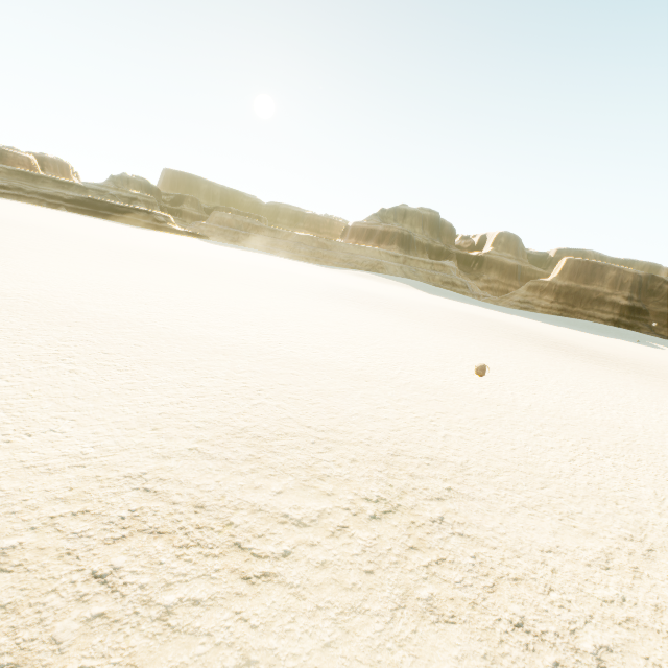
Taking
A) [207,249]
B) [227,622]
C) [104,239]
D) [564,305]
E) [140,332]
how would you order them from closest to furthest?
[227,622] < [140,332] < [104,239] < [207,249] < [564,305]

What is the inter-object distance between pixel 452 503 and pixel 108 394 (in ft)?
18.3

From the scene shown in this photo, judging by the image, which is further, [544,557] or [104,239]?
[104,239]

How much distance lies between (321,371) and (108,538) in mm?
6061

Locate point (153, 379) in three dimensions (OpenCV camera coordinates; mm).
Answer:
(-3403, 858, 6312)

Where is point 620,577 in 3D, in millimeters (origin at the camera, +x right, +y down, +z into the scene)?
(3374, 2870, 3934)

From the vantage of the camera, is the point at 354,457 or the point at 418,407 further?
the point at 418,407

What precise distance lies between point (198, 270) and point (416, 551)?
80.3 ft

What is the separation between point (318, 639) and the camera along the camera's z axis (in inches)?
103

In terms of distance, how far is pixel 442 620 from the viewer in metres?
2.98

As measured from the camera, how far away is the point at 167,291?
14625 mm

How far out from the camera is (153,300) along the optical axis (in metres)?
12.6

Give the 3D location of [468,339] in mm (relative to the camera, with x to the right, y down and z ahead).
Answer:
(7899, 338, 19672)

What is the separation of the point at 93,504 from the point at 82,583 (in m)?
0.89

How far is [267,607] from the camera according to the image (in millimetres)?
2771

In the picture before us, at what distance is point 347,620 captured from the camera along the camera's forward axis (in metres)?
2.81

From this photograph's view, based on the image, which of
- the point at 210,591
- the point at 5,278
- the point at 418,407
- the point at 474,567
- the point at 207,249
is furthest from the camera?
the point at 207,249

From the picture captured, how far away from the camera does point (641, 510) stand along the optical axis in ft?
17.9

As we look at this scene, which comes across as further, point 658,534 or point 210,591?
point 658,534

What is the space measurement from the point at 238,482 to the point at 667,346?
80761 mm

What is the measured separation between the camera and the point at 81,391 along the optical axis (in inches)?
211

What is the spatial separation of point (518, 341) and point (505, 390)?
49.9 ft

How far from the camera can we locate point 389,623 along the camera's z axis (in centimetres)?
286
